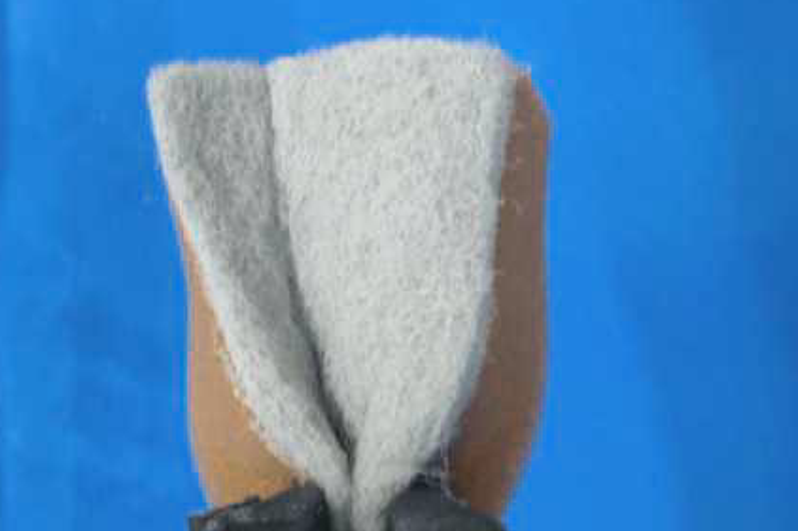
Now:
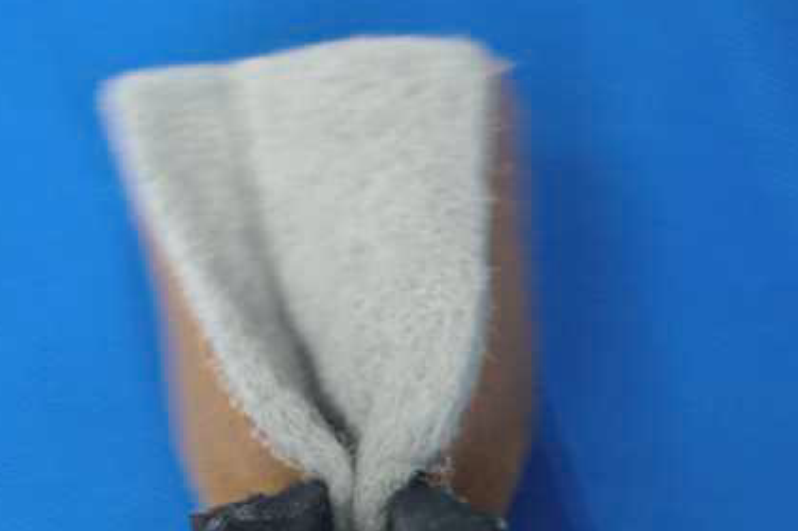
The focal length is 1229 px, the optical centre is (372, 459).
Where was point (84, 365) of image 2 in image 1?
out of view
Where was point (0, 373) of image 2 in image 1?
out of view
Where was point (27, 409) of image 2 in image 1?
out of view
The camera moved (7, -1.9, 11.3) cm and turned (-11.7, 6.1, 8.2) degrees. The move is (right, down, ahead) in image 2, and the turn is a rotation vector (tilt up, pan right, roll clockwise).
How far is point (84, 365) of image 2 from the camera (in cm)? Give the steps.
In image 1: out of view, so can't triangulate
Estimated depth ≈ 18.9 cm
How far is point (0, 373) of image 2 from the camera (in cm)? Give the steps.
In image 1: out of view, so can't triangulate
Estimated depth ≈ 18.8 cm
